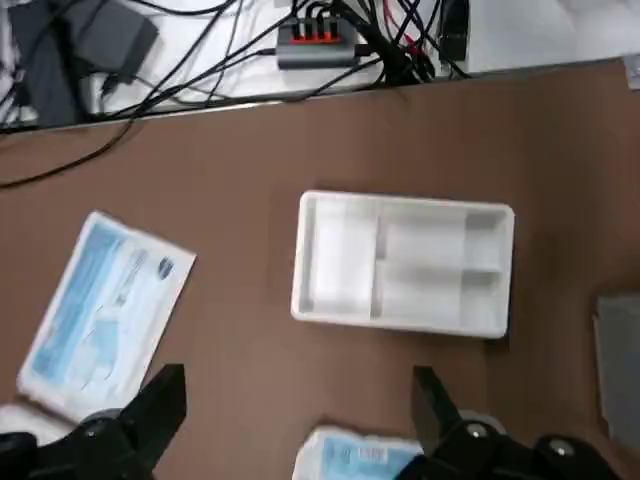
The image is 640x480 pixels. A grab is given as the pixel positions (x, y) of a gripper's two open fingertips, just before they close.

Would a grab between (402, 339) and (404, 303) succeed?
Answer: Yes

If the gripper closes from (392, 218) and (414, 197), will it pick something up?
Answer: No

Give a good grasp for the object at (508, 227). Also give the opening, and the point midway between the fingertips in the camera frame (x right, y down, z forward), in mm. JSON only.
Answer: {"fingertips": [[402, 222], [404, 192]], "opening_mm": 36, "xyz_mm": [96, -44, 455]}

